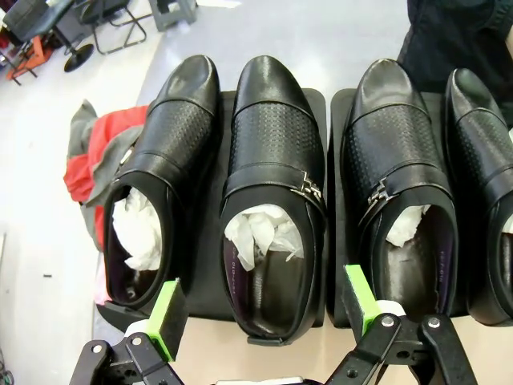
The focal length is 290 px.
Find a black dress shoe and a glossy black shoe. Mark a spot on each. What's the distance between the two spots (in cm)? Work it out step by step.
Black dress shoe: pixel (276, 156), depth ≈ 22.5 cm
Glossy black shoe: pixel (478, 146), depth ≈ 21.8 cm
Offset in the image plane ≈ 19.5 cm
Depth offset = 22.5 - 21.8 = 0.7 cm
Distance = sqrt(offset in the image plane^2 + depth offset^2) = sqrt(19.5^2 + 0.7^2) = 19.5 cm
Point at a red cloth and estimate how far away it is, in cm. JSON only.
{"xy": [78, 180], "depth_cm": 70.5}
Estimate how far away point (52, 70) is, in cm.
229.1
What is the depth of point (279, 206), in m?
0.204
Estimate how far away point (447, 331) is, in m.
0.077
